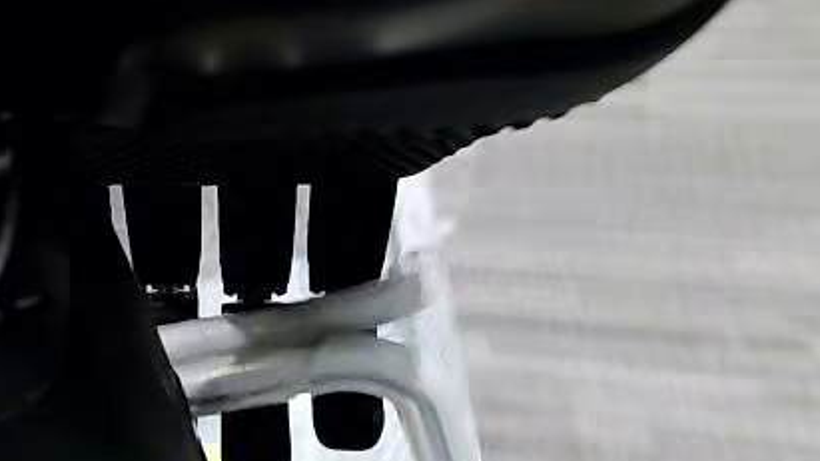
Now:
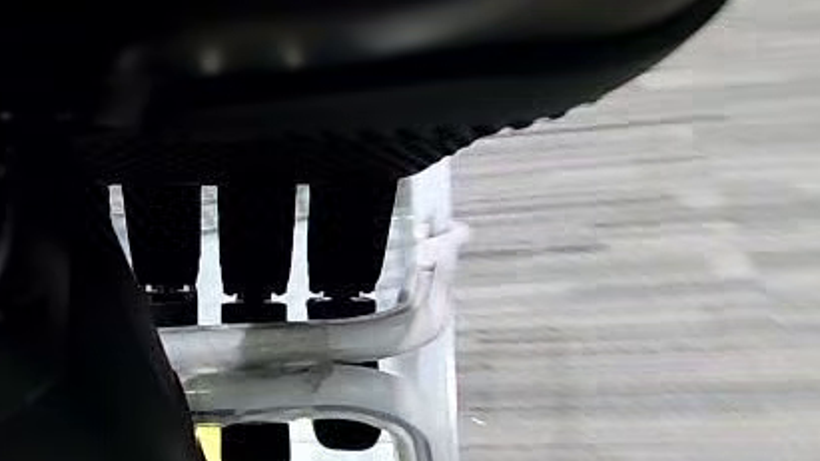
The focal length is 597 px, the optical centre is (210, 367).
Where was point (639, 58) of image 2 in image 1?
on the gripper
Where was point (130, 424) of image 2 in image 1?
on the gripper
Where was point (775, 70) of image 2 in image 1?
out of view
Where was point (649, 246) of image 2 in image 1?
out of view
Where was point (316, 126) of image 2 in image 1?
on the gripper
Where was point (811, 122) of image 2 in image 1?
out of view
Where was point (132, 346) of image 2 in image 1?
on the gripper
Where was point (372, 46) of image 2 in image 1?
on the gripper
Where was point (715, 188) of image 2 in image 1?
out of view
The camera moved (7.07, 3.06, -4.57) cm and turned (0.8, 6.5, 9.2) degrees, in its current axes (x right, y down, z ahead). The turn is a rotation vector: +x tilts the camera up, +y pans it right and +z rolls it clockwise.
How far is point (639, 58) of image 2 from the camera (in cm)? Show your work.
In image 1: it moves with the camera, so can't triangulate
Estimated depth ≈ 5.6 cm
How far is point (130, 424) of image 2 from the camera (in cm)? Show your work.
In image 1: it moves with the camera, so can't triangulate
Estimated depth ≈ 6.5 cm
